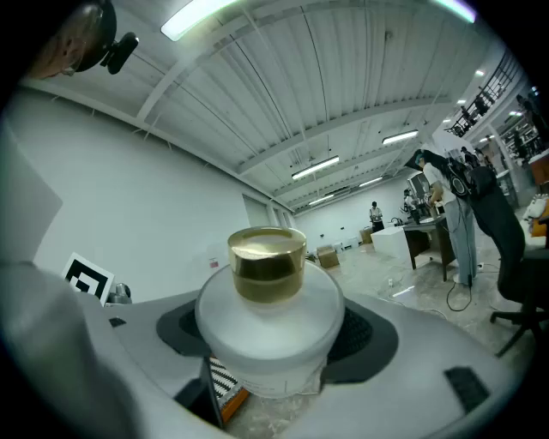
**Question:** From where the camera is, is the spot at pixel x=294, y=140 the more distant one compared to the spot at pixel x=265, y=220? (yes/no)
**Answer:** no

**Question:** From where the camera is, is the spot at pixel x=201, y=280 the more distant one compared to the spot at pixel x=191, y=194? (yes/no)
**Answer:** no

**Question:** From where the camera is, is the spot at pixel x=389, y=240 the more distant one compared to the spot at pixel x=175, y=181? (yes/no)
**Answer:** yes

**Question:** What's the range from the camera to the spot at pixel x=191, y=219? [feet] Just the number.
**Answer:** 4.6

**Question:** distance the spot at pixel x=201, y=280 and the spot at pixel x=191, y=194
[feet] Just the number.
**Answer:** 3.5

